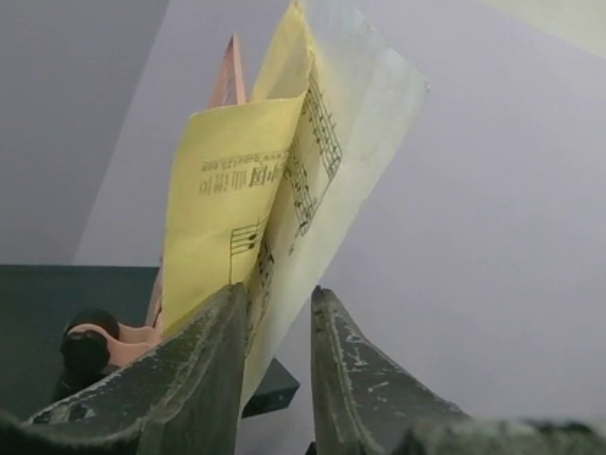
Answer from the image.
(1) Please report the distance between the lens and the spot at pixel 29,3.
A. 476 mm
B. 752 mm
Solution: B
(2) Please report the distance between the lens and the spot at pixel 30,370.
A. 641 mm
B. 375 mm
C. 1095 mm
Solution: A
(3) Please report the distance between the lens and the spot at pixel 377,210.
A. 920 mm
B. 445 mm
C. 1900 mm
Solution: A
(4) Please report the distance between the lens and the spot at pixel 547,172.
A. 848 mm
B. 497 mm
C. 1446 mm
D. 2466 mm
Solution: A
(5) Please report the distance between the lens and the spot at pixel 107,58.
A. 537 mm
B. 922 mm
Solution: B
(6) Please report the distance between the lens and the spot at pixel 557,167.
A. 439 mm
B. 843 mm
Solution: B
